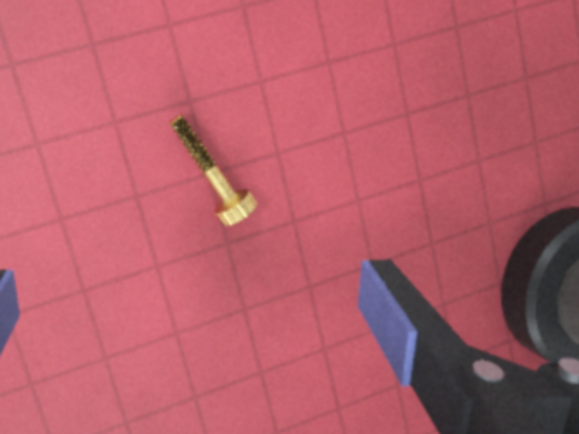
Operator: From where this photo was taken, how far away is the surface at [562, 110], in cm?
Robot: 30.9 cm
Operator: depth from camera for the bolt at [231, 200]
In cm, please.
Robot: 23.5 cm
Operator: Find the distance between the surface at [61, 183] and the camera. In cm, please.
Robot: 21.6 cm
Operator: How long would a straight line from the surface at [562, 110] to the bolt at [231, 200] be, in cm?
Robot: 19.5 cm
Operator: Which one is closer up, the surface at [266, 349] or the surface at [91, 292]?
Robot: the surface at [91, 292]
Operator: Answer this for the image: the surface at [113, 379] closer to the camera than the surface at [531, 30]?
Robot: yep
Operator: Is the surface at [160, 417] less than 45 cm from the camera?
Robot: yep
